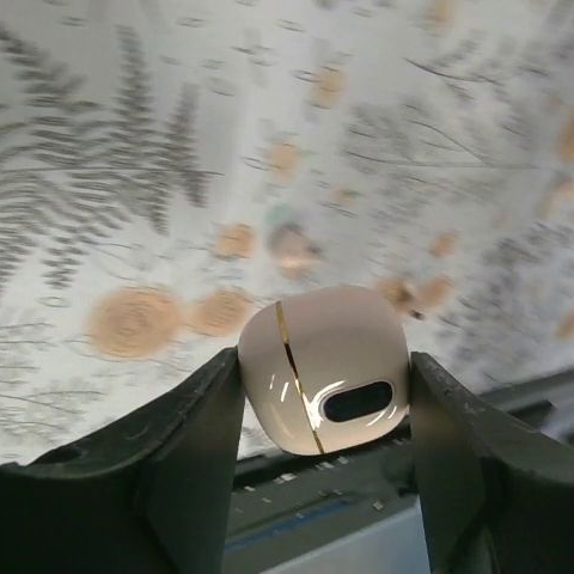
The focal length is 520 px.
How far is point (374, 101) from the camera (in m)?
0.23
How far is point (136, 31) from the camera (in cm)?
16.7
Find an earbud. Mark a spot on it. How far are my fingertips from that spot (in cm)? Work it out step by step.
Where the fingertips would meet: pixel (324, 357), depth: about 14.9 cm
Earbud: pixel (321, 343), depth: about 12.6 cm
Forward = object depth - fingertip depth = 12.6 - 14.9 = -2.3 cm
Right of the fingertips: about -0.1 cm
Down from the fingertips: about -0.6 cm
Total distance = sqrt(forward^2 + right^2 + down^2) = sqrt((-2.3)^2 + (-0.1)^2 + (-0.6)^2) = 2.4 cm
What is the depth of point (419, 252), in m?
0.31
